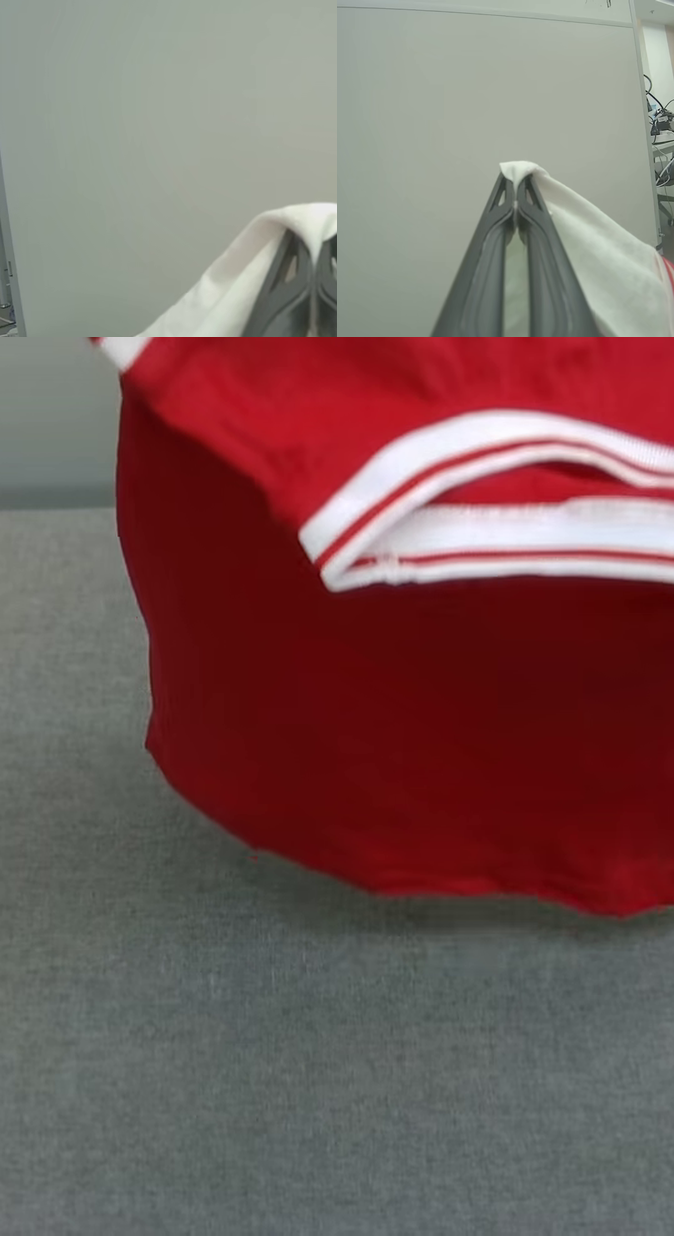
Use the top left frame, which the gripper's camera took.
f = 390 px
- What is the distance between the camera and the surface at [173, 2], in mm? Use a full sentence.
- The camera's distance to the surface at [173, 2] comes out to 605 mm.
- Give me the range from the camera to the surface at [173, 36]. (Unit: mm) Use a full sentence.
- From the lens, the surface at [173, 36] is about 614 mm away.
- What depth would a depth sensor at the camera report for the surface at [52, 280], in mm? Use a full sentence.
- The surface at [52, 280] lies at roughly 877 mm from the camera.
